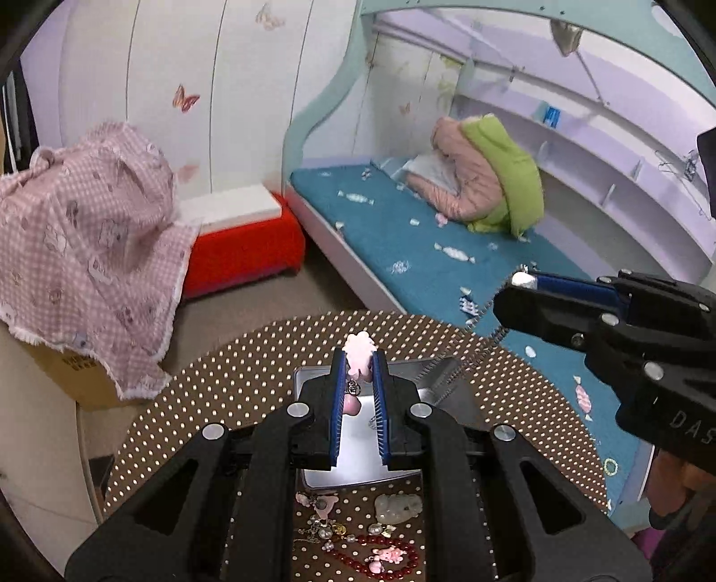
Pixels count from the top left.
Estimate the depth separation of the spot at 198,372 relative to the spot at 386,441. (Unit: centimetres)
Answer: About 17.3 cm
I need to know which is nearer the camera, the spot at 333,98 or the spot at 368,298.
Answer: The spot at 368,298
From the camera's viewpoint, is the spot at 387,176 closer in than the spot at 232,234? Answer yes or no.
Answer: No
